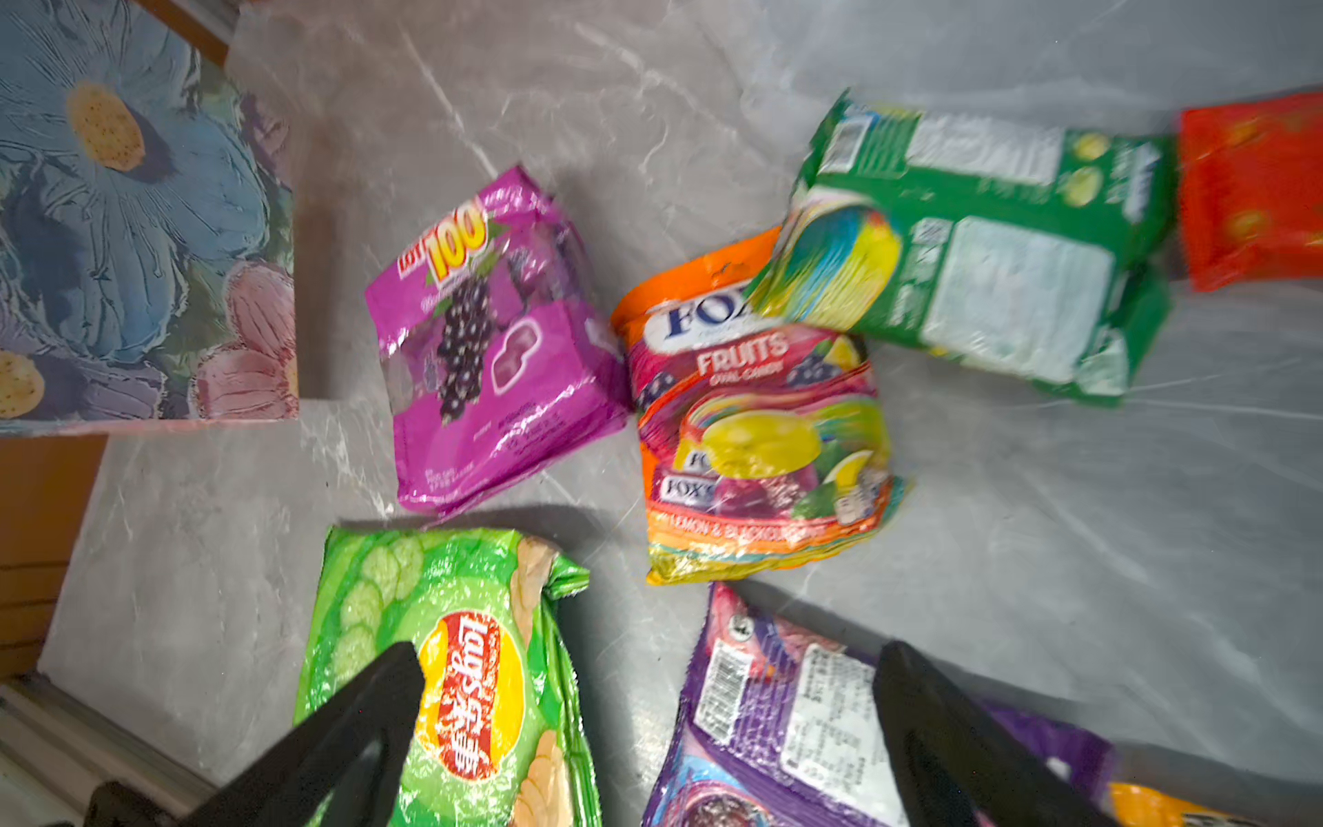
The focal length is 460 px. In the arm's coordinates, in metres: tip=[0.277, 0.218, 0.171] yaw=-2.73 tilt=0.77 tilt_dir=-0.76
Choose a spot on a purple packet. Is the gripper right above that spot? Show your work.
Purple packet: pixel (503, 363)
Where the gripper would land: (757, 581)
Error right in the image ≈ -0.117 m
Error up in the image ≈ 0.101 m
Image right, in the arm's axes = (cos(yaw), sin(yaw)) = (cos(-2.73), sin(-2.73)) = (-0.916, -0.400)
Image up, in the arm's axes = (-sin(yaw), cos(yaw)) = (0.400, -0.916)
Move = error right · image right + error up · image up = -0.117 · (-0.916, -0.400) + 0.101 · (0.400, -0.916) = (0.148, -0.046) m
New position = tip + move = (0.277, 0.218) + (0.148, -0.046) = (0.425, 0.172) m
Distance to move = √(0.148² + (-0.046)²) = 0.155 m
Lined up (within 0.02 m)? 0.155 ≥ 0.02, so no
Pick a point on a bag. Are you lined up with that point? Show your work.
Bag: pixel (769, 484)
Where the gripper would land: (757, 581)
Error right in the image ≈ 0.013 m
Error up in the image ≈ 0.044 m
Image right, in the arm's axes = (cos(yaw), sin(yaw)) = (cos(-2.73), sin(-2.73)) = (-0.916, -0.400)
Image up, in the arm's axes = (-sin(yaw), cos(yaw)) = (0.400, -0.916)
Move = error right · image right + error up · image up = 0.013 · (-0.916, -0.400) + 0.044 · (0.400, -0.916) = (0.006, -0.046) m
New position = tip + move = (0.277, 0.218) + (0.006, -0.046) = (0.283, 0.172) m
Distance to move = √(0.006² + (-0.046)²) = 0.046 m
Lined up (within 0.02 m)? 0.046 ≥ 0.02, so no
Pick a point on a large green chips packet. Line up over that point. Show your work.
Large green chips packet: pixel (971, 236)
Where the gripper would land: (757, 581)
Error right in the image ≈ 0.104 m
Error up in the image ≈ 0.143 m
Image right, in the arm's axes = (cos(yaw), sin(yaw)) = (cos(-2.73), sin(-2.73)) = (-0.916, -0.400)
Image up, in the arm's axes = (-sin(yaw), cos(yaw)) = (0.400, -0.916)
Move = error right · image right + error up · image up = 0.104 · (-0.916, -0.400) + 0.143 · (0.400, -0.916) = (-0.038, -0.173) m
New position = tip + move = (0.277, 0.218) + (-0.038, -0.173) = (0.239, 0.045) m
Distance to move = √((-0.038)² + (-0.173)²) = 0.177 m
Lined up already (within 0.02 m)? 0.177 ≥ 0.02, so no
